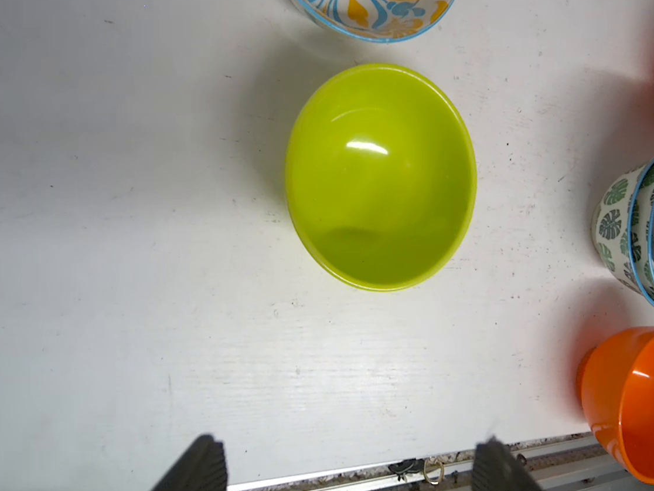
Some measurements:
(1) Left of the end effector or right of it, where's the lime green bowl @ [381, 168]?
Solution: right
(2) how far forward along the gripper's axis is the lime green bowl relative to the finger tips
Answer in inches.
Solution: 7.1
